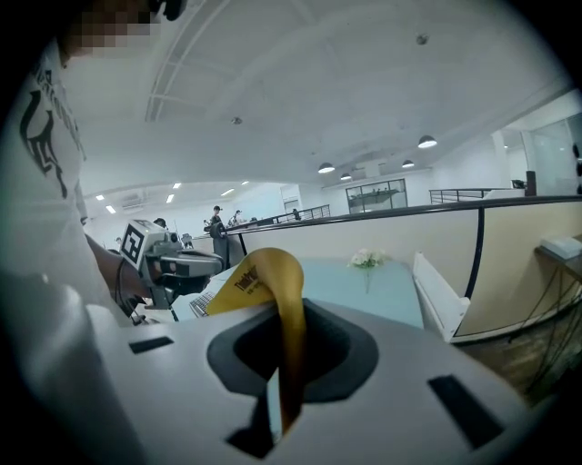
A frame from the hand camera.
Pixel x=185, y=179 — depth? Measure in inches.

Approximately 91.8 in.

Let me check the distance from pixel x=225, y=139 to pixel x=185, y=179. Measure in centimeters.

Roughly 129.1 cm in a straight line.

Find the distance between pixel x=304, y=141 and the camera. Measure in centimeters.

Approximately 379.3 cm.

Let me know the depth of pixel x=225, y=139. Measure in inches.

Around 102.7 in.

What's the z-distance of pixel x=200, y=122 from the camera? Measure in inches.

Pixel x=200, y=122 sits about 79.3 in away.

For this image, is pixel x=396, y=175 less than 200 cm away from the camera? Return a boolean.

false

